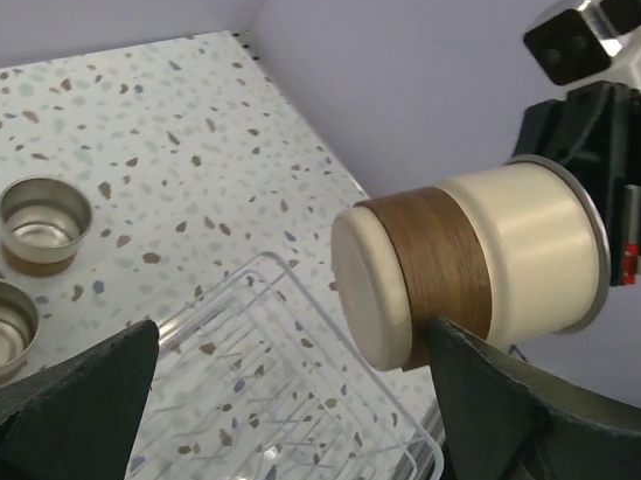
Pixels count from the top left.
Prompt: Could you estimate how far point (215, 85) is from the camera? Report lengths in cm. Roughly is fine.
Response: ~75 cm

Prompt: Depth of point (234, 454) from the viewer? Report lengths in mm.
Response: ~486 mm

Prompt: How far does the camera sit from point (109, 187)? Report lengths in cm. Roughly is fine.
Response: ~56 cm

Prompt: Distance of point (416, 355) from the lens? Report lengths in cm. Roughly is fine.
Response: ~16 cm

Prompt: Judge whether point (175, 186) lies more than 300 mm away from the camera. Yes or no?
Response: Yes

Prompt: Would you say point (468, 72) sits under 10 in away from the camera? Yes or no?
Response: No

